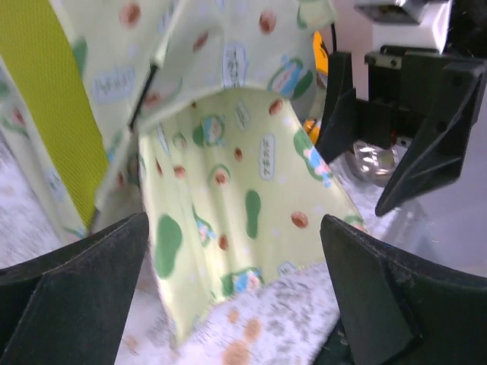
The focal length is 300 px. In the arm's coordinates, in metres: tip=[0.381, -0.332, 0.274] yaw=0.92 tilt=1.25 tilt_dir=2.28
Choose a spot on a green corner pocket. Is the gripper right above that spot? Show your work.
Green corner pocket: pixel (170, 233)
Where the gripper would land: (162, 244)
Error right in the image ≈ 0.009 m
Error up in the image ≈ 0.010 m
Image right, in the arm's axes = (cos(yaw), sin(yaw)) = (cos(0.92), sin(0.92)) = (0.606, 0.796)
Image up, in the arm's axes = (-sin(yaw), cos(yaw)) = (-0.796, 0.606)
Move = error right × image right + error up × image up = 0.009 × (0.606, 0.796) + 0.010 × (-0.796, 0.606) = (-0.003, 0.013) m
Goal = tip + move = (0.381, -0.332) + (-0.003, 0.013) = (0.378, -0.319) m
Length of the move = √((-0.003)² + 0.013²) = 0.013 m
Lined up (within 0.02 m)? 0.013 < 0.02, so yes
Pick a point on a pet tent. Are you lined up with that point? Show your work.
Pet tent: pixel (229, 66)
Where the gripper would land: (162, 244)
Error right in the image ≈ 0.028 m
Error up in the image ≈ 0.147 m
Image right, in the arm's axes = (cos(yaw), sin(yaw)) = (cos(0.92), sin(0.92)) = (0.606, 0.796)
Image up, in the arm's axes = (-sin(yaw), cos(yaw)) = (-0.796, 0.606)
Move = error right × image right + error up × image up = 0.028 × (0.606, 0.796) + 0.147 × (-0.796, 0.606) = (-0.100, 0.111) m
Goal = tip + move = (0.381, -0.332) + (-0.100, 0.111) = (0.281, -0.221) m
Length of the move = √((-0.100)² + 0.111²) = 0.149 m
Lined up (within 0.02 m)? 0.149 ≥ 0.02, so no
